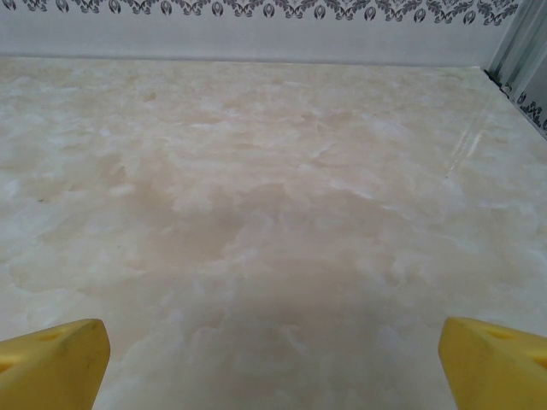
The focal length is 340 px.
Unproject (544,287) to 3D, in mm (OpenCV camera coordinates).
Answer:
(162, 47, 199)

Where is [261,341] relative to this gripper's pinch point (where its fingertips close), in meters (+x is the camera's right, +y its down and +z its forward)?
(-0.007, 0.033, 0.079)

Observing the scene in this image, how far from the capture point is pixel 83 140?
0.921ft

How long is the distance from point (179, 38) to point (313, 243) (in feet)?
1.100

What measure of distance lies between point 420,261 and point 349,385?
9.0 cm

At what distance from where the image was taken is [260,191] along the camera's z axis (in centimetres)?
24.7

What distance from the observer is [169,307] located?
183 millimetres

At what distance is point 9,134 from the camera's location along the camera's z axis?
0.284 metres

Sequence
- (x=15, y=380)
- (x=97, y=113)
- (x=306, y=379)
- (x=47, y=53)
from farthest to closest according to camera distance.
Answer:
(x=47, y=53), (x=97, y=113), (x=306, y=379), (x=15, y=380)

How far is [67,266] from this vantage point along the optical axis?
0.651 ft

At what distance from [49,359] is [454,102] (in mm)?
386

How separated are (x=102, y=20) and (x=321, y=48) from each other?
0.266m

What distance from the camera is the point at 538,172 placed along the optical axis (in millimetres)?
271

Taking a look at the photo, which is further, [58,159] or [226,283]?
[58,159]

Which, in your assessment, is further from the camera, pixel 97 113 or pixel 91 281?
pixel 97 113

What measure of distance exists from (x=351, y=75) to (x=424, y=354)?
0.998 ft

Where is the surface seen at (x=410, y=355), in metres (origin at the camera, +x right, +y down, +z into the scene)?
(0.070, 0.075, 0.170)

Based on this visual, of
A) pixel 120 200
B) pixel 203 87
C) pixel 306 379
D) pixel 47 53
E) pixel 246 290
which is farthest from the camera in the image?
pixel 47 53

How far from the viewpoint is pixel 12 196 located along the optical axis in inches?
9.27

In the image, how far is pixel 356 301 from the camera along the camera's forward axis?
18.9cm

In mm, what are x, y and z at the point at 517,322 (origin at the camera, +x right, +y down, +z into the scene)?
(135, 63, 184)

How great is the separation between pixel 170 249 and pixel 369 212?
136 millimetres

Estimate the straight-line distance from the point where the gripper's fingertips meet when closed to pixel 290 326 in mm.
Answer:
90

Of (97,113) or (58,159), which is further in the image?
(97,113)

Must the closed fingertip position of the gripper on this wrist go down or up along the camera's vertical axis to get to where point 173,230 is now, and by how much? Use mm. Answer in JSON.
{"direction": "up", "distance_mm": 21}

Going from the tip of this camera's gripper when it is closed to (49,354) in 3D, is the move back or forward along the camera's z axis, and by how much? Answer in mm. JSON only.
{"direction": "back", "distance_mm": 22}

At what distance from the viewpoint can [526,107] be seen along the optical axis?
41.6 cm
